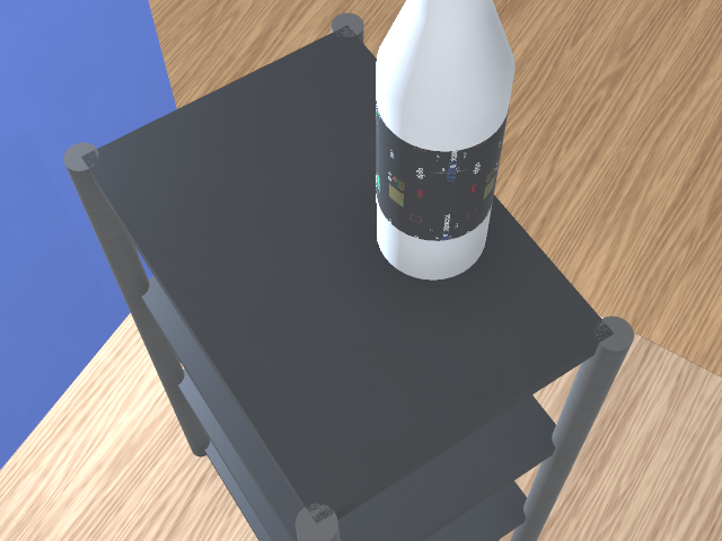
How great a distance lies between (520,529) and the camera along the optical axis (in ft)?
2.73

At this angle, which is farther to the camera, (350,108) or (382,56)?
(350,108)

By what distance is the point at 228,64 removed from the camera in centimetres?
229.2

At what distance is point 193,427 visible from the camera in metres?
0.94

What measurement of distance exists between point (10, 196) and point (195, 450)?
1.067 feet

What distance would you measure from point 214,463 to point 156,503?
0.07 metres

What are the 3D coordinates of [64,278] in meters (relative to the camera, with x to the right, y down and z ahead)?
(-0.348, 0.010, 1.235)

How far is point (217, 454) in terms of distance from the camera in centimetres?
99.4

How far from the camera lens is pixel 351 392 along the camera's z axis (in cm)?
52.7

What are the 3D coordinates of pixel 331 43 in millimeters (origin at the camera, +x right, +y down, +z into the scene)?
(-18, -139, 642)

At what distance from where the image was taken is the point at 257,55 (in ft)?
7.56

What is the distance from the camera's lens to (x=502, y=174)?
2.14 metres

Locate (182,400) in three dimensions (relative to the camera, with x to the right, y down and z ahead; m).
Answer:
(-0.151, 0.110, 0.890)

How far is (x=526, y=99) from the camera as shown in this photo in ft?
7.33

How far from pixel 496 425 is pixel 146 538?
0.43 metres

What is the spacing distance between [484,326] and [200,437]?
49.1 centimetres

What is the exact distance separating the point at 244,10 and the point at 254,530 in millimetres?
1645

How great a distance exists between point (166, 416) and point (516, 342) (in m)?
0.57

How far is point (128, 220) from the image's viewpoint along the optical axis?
0.58m
